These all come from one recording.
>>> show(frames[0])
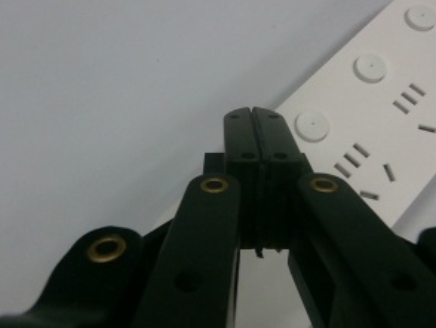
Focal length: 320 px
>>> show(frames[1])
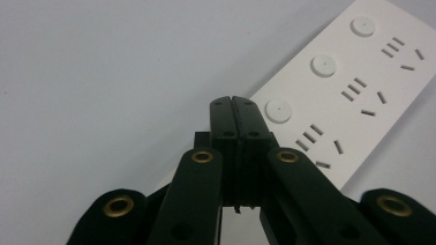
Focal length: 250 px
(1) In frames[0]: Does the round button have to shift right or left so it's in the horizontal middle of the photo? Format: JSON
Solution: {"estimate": "left"}
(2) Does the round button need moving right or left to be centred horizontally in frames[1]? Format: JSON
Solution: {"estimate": "left"}
